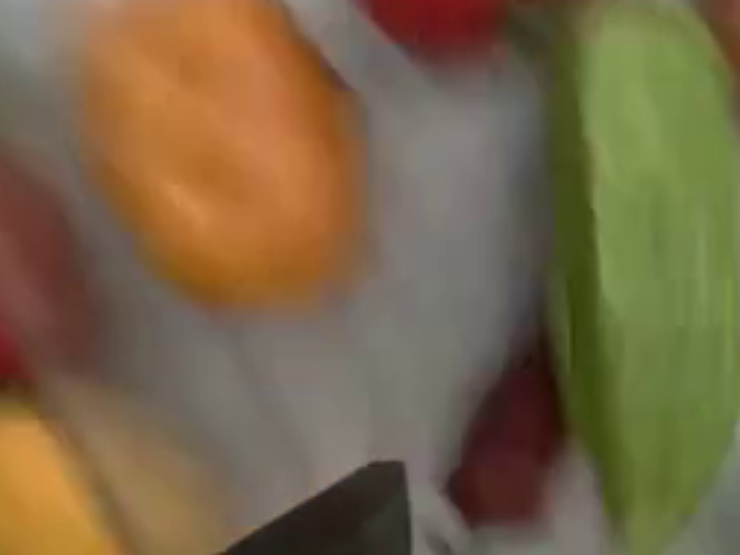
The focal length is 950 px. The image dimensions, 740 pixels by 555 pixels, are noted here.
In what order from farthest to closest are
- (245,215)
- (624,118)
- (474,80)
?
(474,80), (245,215), (624,118)

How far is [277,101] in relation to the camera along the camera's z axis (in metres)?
0.236

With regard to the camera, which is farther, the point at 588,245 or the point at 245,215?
the point at 245,215

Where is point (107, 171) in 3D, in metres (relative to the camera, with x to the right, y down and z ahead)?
(-0.062, -0.025, 0.252)

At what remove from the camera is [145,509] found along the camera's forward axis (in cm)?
27.2

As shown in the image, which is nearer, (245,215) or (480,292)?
(245,215)

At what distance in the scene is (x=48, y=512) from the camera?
260 mm

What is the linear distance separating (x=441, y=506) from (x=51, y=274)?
0.128m

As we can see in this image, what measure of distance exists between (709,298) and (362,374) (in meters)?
0.121

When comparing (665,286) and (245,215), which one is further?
(245,215)

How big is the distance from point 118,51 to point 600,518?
0.605 feet

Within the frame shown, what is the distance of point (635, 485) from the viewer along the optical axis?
0.210 metres

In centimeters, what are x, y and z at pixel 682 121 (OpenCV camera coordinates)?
(6.8, -3.4, 20.3)

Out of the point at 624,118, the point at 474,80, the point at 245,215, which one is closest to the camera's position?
the point at 624,118

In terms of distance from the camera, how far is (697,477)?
21.2cm

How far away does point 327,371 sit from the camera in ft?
0.975

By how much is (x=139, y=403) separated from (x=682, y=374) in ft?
0.558

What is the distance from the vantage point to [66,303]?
283 millimetres

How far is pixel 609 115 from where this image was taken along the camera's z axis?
201 millimetres

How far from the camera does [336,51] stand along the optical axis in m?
0.291

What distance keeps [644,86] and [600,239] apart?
0.034 meters

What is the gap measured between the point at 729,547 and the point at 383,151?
0.160m

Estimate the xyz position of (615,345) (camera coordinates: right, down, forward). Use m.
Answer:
(0.054, 0.015, 0.203)
